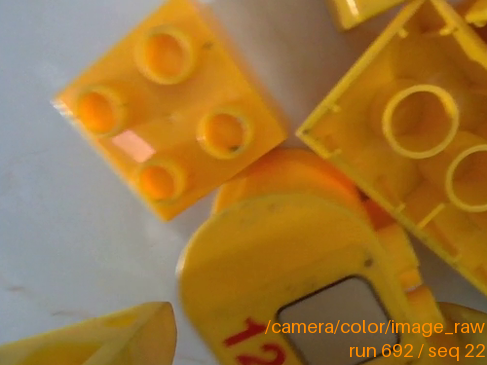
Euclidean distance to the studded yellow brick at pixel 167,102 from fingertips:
2.4 inches
